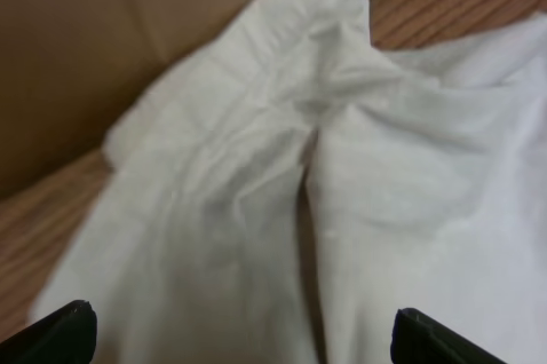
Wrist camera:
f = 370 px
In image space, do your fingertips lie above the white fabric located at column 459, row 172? no
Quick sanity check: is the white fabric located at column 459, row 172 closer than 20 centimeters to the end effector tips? yes
